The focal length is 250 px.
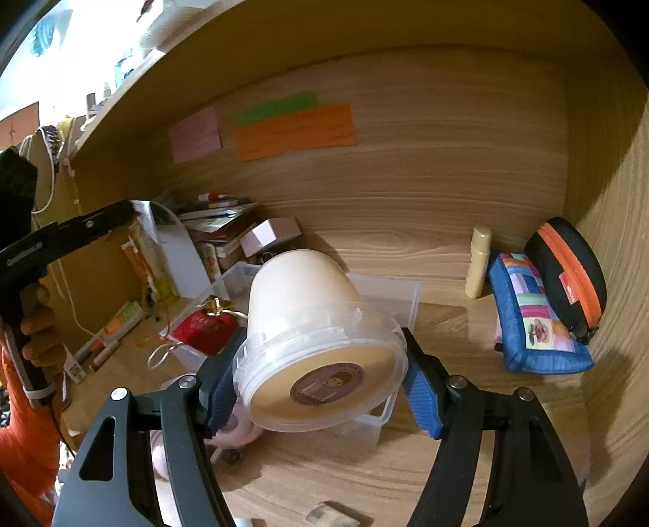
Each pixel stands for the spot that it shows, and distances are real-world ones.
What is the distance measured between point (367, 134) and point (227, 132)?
0.242 metres

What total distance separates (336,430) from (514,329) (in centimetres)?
19.7

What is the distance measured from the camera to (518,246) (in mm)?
288

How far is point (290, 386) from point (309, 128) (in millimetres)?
348

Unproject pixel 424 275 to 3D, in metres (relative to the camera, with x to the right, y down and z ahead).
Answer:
(0.167, 0.010, 0.380)

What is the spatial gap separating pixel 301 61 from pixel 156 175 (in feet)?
1.429

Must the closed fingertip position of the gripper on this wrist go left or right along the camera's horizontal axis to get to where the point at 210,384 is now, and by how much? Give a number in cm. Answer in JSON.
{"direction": "left", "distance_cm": 3.8}

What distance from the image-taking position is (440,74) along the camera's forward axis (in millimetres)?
215

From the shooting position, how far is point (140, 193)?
44.0cm

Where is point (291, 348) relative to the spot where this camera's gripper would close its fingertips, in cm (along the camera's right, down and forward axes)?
(-0.9, -1.4, -6.1)

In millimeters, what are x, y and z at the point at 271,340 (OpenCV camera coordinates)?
(-15, 21, 73)

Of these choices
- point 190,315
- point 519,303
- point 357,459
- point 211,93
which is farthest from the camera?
point 211,93

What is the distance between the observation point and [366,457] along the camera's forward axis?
17.3 centimetres

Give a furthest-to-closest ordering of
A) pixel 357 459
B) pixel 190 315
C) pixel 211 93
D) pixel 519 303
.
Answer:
pixel 211 93 → pixel 190 315 → pixel 519 303 → pixel 357 459

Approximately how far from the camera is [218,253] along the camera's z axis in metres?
0.376

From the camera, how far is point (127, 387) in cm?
26.0

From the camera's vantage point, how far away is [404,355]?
0.082 metres

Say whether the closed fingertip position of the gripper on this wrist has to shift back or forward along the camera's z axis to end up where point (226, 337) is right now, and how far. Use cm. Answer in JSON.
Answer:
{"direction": "forward", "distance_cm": 11.2}

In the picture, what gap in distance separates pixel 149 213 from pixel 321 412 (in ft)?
1.113

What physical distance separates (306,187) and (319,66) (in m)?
0.193

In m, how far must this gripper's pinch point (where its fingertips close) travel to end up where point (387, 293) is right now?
0.165

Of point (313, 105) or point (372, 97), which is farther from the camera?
point (313, 105)

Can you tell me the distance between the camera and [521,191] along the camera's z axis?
249 mm

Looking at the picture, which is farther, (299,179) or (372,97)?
(299,179)

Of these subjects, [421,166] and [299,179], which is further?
[299,179]

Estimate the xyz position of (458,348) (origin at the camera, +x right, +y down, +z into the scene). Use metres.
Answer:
(0.162, 0.093, 0.254)

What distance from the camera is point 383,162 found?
12.41 inches
